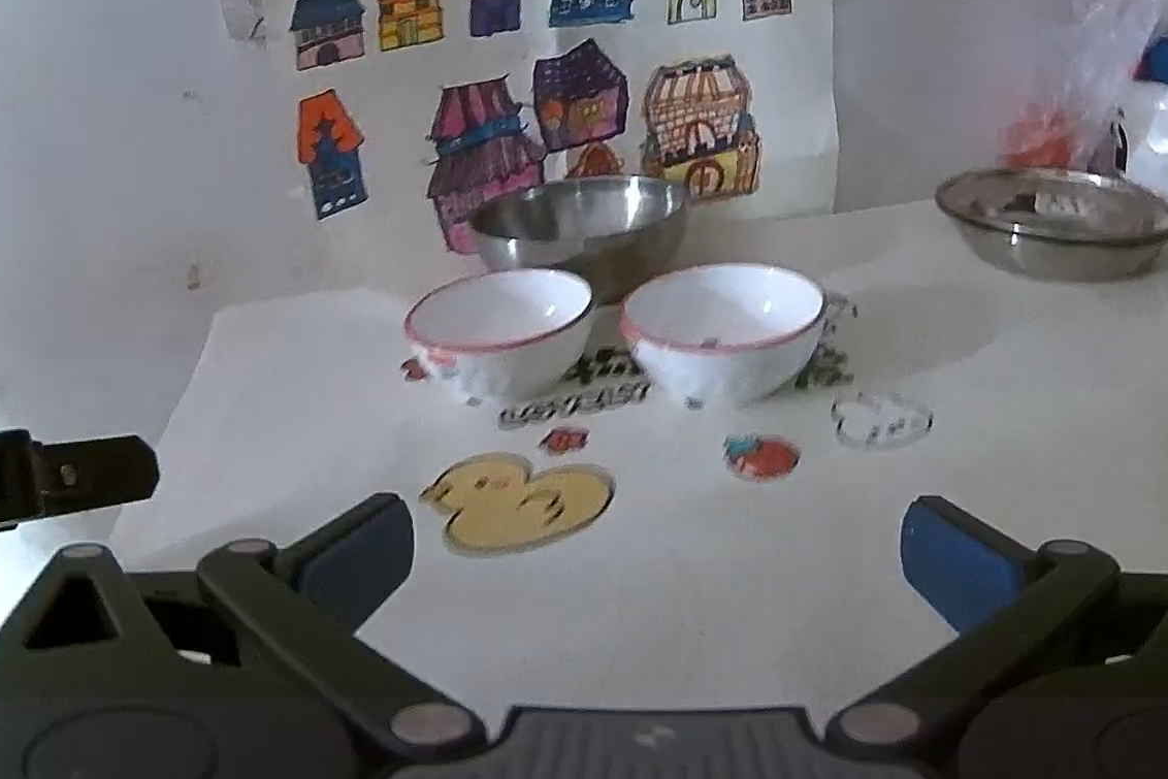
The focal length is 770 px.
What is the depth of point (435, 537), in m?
0.266
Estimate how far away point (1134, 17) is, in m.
0.422
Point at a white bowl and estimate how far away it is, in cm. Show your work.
Pixel: (484, 356)
Endpoints: (411, 344), (589, 327)
Span in pixels = √((589 − 411)² + (344 − 327)²) = 179 px
Real span ≈ 8.0 cm
Distance = focal length × real span / span in pixels = 770 × 8.0 / 179 = 34.4 cm
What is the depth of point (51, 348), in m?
0.459
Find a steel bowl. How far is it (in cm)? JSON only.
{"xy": [616, 245], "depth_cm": 40.2}
